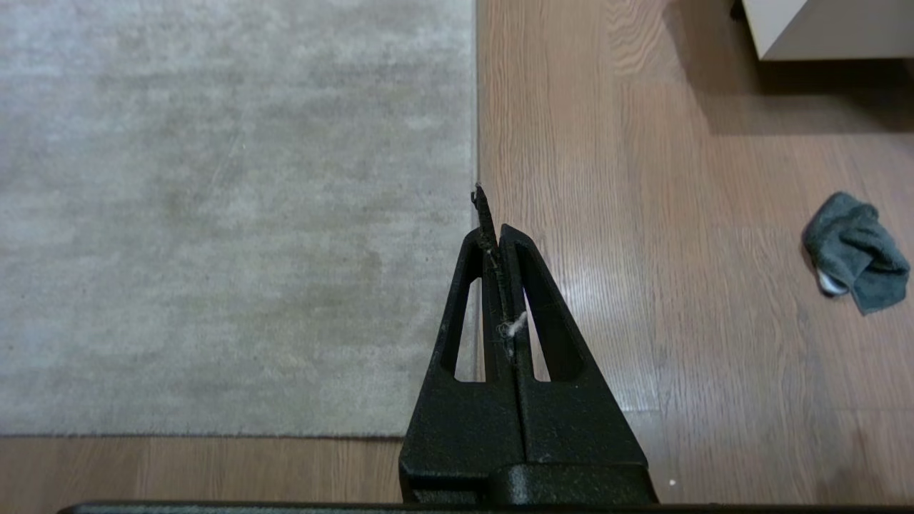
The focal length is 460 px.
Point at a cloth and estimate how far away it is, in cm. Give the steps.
Pixel: (853, 250)
Opposite edges: (822, 204), (884, 309)
Apparent size = sqrt((884 - 822)^2 + (309 - 204)^2) = 122 px
Physical size ≈ 18.6 cm
Depth = focal length * physical size / apparent size = 460 * 18.6 / 122 = 70.1 cm
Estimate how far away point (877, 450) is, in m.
0.650
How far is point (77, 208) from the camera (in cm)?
80.9
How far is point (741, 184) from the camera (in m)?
0.797
